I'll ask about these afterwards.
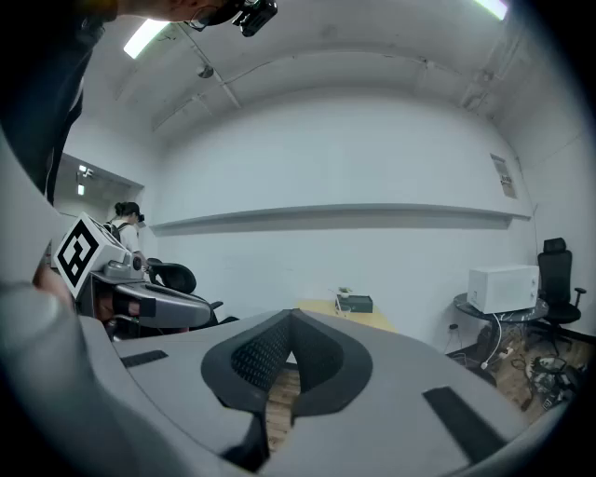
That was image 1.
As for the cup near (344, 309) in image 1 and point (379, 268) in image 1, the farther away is point (379, 268) in image 1.
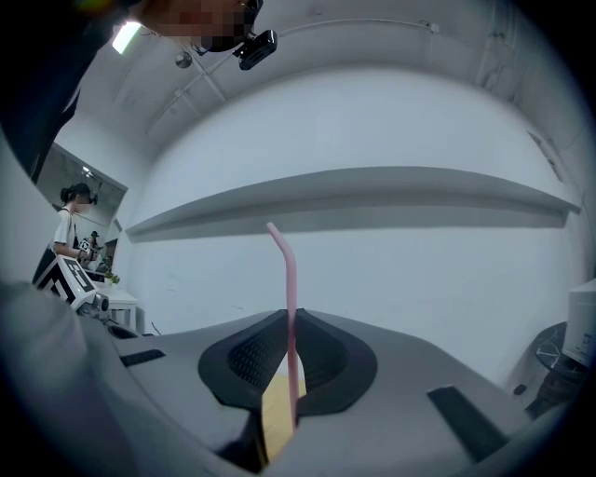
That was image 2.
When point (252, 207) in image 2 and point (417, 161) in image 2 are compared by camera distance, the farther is point (252, 207) in image 2.
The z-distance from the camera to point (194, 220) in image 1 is one hundred thirty-seven centimetres.
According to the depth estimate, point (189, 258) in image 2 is seventy-three centimetres from the camera.
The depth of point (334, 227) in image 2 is fifty-three centimetres.
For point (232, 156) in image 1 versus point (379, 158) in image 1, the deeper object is point (232, 156) in image 1.
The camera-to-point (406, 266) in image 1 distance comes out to ninety-seven centimetres.
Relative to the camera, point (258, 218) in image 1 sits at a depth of one hundred twenty-nine centimetres.
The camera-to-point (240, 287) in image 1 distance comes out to one hundred twenty-six centimetres.
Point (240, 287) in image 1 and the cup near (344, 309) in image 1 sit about ninety-five centimetres from each other.
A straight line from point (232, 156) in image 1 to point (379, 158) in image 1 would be one hundred thirty-seven centimetres long.
